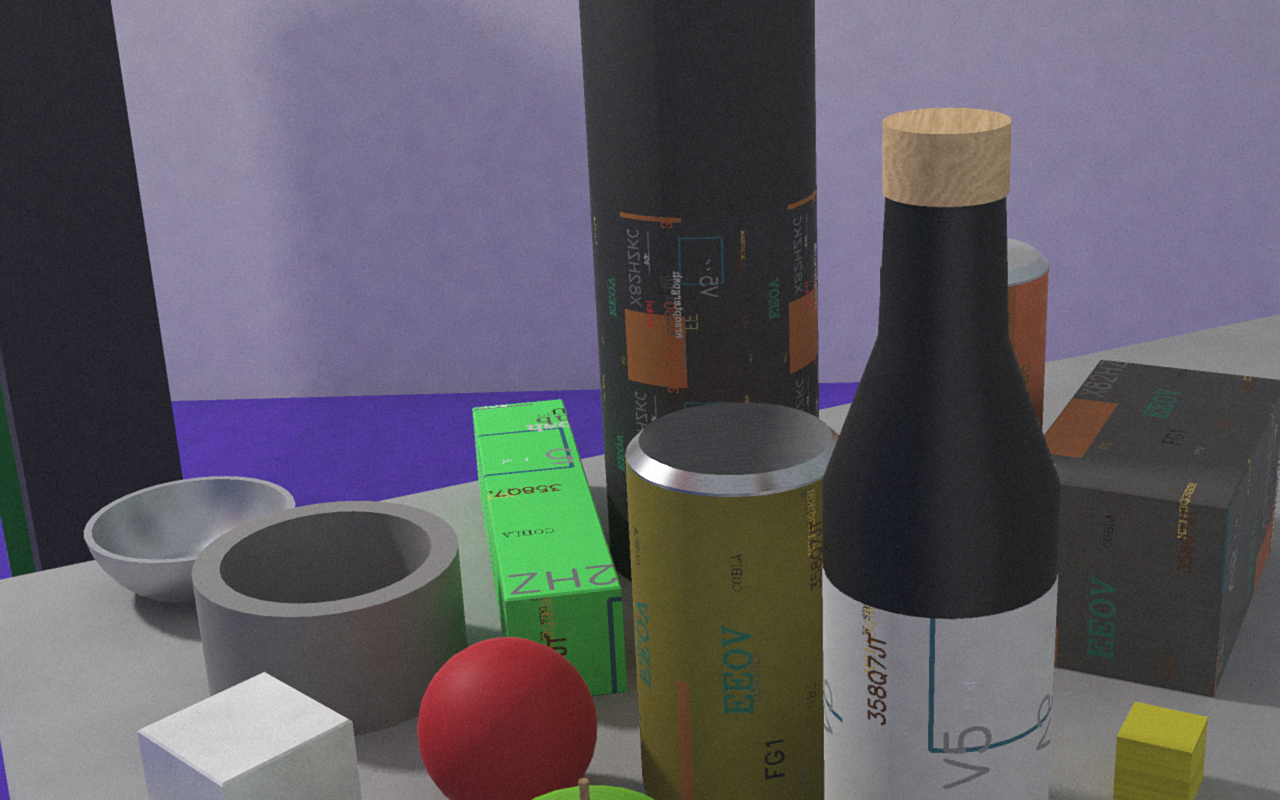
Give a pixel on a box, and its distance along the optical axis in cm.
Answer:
(1162, 520), 58.6 cm

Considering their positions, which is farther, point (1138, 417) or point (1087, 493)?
point (1138, 417)

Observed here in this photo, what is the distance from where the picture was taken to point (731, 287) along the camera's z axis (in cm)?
64.2

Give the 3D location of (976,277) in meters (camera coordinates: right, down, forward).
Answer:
(0.079, -0.029, 0.407)

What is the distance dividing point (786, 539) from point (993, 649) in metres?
0.09

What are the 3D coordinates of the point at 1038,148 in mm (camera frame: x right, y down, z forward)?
(774, -488, 3365)

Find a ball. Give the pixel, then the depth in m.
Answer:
(506,722), 0.520 m

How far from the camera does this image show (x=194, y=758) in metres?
0.51

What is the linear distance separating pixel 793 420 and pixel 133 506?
333 mm

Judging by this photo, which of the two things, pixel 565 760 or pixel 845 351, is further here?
pixel 845 351

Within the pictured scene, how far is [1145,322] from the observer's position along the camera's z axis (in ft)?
11.42

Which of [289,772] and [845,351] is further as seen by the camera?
[845,351]

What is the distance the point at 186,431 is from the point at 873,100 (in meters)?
1.50

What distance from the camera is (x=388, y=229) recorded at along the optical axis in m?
3.48

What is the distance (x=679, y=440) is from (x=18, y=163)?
134.3 centimetres

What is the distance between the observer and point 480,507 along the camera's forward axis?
77.9 cm

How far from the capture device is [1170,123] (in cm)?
333.7

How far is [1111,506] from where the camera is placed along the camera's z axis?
592 mm

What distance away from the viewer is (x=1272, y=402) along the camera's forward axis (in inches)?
25.91
